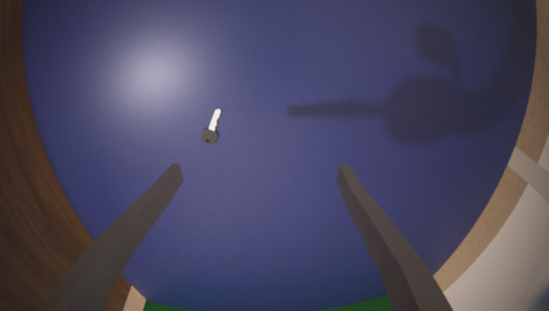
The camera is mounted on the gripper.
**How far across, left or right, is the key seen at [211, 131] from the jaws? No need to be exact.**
About 69 mm to the left.

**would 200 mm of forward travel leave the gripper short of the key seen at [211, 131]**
No.

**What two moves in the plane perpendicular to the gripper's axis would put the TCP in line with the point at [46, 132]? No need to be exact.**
Shift it 426 mm to the left and 6 mm up.

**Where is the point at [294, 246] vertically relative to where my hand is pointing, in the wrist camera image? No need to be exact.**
Offset is 253 mm down.

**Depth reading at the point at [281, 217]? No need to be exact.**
The depth is 328 mm.

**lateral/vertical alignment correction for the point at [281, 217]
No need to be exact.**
Roughly 19 mm to the right and 170 mm down.

